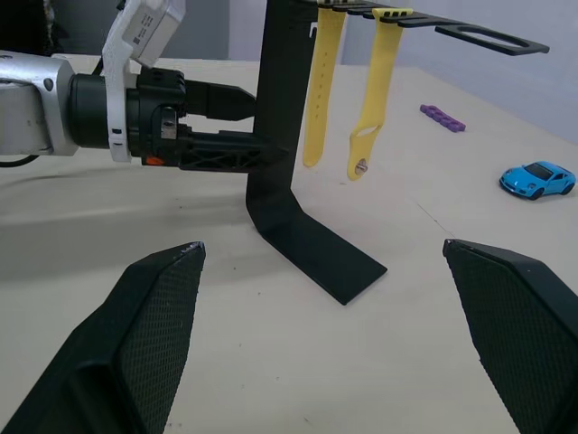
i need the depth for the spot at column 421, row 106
0.615 meters.
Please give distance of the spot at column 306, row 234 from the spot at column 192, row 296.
0.209 meters.
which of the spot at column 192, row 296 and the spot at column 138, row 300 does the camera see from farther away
The spot at column 192, row 296.
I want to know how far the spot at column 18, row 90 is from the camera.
0.190 meters.
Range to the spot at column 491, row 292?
0.080 meters.
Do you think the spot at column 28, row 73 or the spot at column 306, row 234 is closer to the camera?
The spot at column 28, row 73.
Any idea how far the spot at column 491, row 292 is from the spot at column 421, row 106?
0.603 meters.
